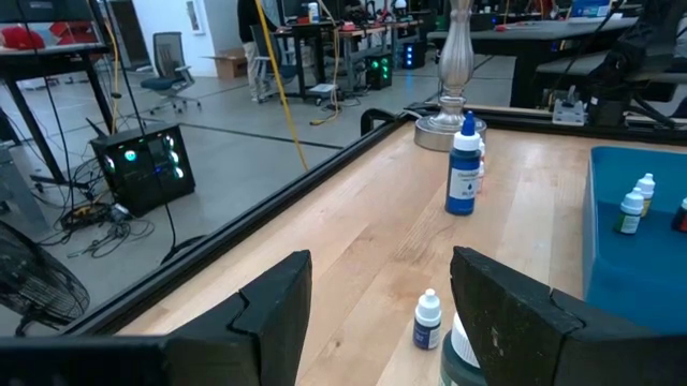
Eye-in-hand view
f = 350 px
State whether the small bottle at 633,203 lies to the right or left of the blue-labelled bottle at 464,164 as seen in the image.
1. left
2. right
Answer: 2
Would a person carrying the blue-labelled bottle at 464,164 over to the tiny bottle at 645,183 have to move it toward the right or the left side of the photo?
1. left
2. right
Answer: 2
